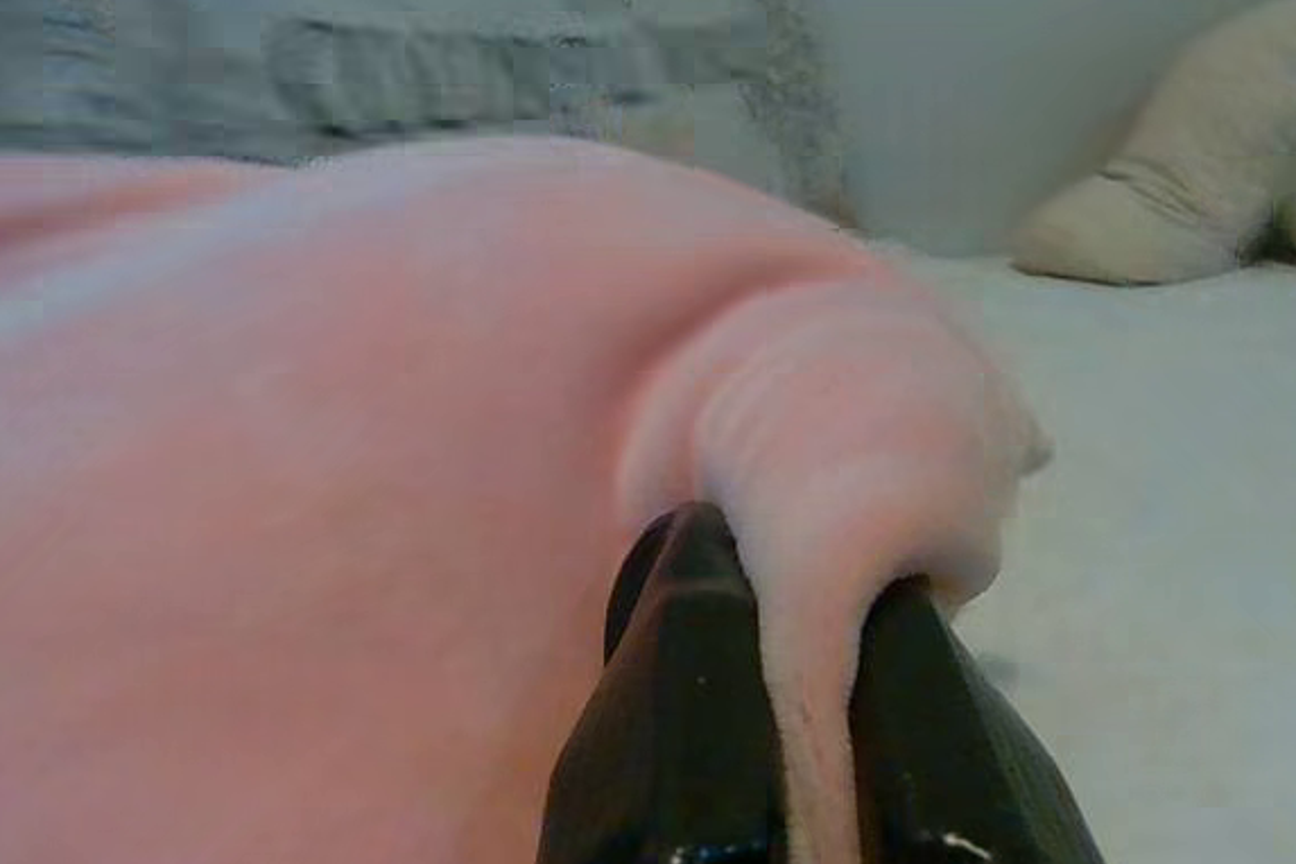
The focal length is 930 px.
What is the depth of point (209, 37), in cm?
42.5
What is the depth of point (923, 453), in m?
0.080
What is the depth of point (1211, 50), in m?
1.012
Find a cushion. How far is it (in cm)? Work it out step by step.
Position in the image: (1174, 211)
Endpoints: (1162, 79), (1281, 190)
Apparent span = sqrt((1281 - 1162)^2 + (190 - 79)^2) = 163 px
Physical span ≈ 18.8 cm
Depth = focal length * physical span / apparent span = 930 * 18.8 / 163 = 107.3 cm
